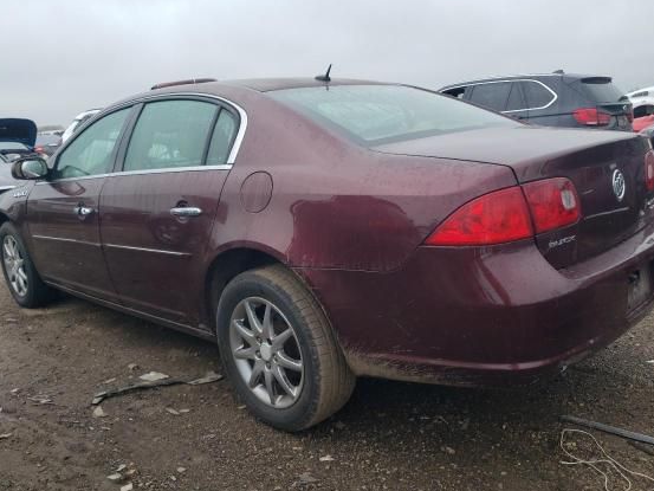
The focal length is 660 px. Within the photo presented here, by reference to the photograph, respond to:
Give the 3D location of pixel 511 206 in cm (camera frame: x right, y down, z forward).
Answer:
(62, -13, 223)

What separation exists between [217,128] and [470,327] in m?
1.66

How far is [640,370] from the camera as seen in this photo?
3.34m

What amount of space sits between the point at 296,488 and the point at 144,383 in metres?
1.35

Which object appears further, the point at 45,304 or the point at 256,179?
the point at 45,304

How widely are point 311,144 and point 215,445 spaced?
1.36 m

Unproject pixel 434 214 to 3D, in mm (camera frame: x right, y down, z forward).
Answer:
(370, -106, 2272)

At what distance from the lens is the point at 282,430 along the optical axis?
2919 mm

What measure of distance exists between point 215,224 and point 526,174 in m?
1.40

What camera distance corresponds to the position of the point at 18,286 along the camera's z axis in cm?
513

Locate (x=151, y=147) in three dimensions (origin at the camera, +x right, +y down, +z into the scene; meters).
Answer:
(-0.96, -0.54, 3.64)

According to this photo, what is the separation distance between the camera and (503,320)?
7.22 ft

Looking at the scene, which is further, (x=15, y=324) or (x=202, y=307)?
(x=15, y=324)

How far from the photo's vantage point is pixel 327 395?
2.69m

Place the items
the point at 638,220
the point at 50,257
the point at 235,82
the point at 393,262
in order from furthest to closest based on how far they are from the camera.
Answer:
the point at 50,257, the point at 235,82, the point at 638,220, the point at 393,262

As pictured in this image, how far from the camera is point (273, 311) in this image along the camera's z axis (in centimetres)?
284

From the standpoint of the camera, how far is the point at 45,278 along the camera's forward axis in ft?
15.5

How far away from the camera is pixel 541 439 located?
2.72 m

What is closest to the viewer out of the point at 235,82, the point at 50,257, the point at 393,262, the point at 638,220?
the point at 393,262

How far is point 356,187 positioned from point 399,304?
1.54 feet

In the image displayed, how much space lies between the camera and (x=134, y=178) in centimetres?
359

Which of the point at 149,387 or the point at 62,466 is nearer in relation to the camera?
the point at 62,466

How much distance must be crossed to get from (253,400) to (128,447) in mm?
574
